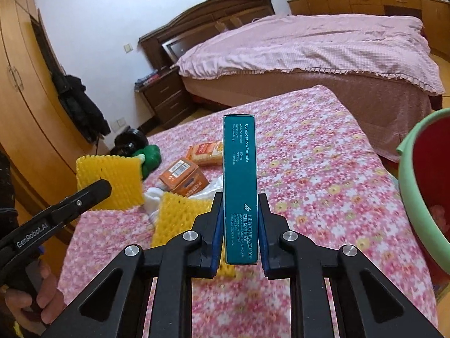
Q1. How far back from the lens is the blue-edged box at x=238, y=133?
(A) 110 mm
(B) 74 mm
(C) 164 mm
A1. (A) 110 mm

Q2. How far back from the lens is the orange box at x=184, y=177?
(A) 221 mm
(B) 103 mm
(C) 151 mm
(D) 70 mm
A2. (A) 221 mm

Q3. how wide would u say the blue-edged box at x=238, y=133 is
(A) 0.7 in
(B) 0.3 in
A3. (A) 0.7 in

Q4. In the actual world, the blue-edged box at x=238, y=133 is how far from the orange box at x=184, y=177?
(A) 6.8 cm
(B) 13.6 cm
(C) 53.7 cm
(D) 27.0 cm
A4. (B) 13.6 cm

